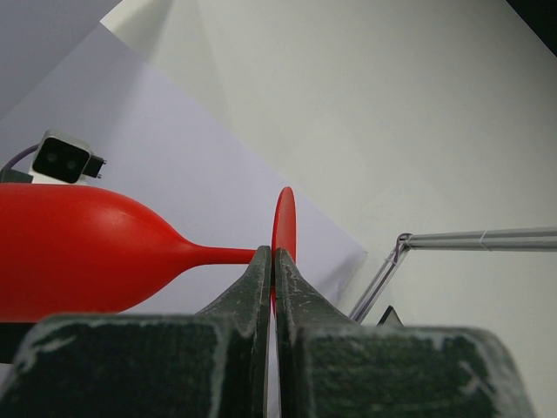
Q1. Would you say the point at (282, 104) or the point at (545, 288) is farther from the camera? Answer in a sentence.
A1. In this photo, of the point at (282, 104) and the point at (545, 288), the more distant one is the point at (545, 288).

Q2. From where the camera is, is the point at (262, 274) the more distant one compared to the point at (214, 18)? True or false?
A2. false

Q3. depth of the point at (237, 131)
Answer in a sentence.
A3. The point at (237, 131) lies at roughly 39.5 inches from the camera.

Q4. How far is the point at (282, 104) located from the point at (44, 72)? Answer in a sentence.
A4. As the crow flies, the point at (282, 104) to the point at (44, 72) is 25.0 inches.

